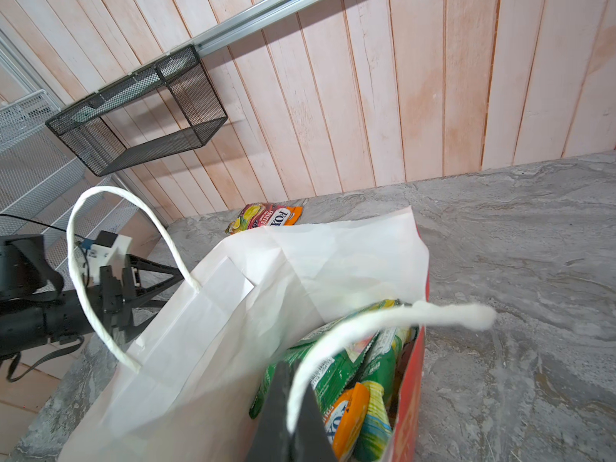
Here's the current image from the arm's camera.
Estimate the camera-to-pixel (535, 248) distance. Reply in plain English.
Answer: From the lens, pixel (535, 248) is about 40.9 cm away.
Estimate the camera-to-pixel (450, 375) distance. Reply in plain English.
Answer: From the lens, pixel (450, 375) is about 33.6 cm away.
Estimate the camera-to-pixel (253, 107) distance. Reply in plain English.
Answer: From the lens, pixel (253, 107) is about 54.6 cm away.
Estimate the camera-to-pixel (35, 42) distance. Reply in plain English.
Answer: From the lens, pixel (35, 42) is about 51.9 cm away.
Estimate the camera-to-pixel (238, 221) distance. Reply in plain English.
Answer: From the lens, pixel (238, 221) is about 61.4 cm away.
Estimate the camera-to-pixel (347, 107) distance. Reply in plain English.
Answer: From the lens, pixel (347, 107) is about 51.3 cm away.
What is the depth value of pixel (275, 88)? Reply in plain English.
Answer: Measured from the camera, pixel (275, 88) is 51.2 cm away.
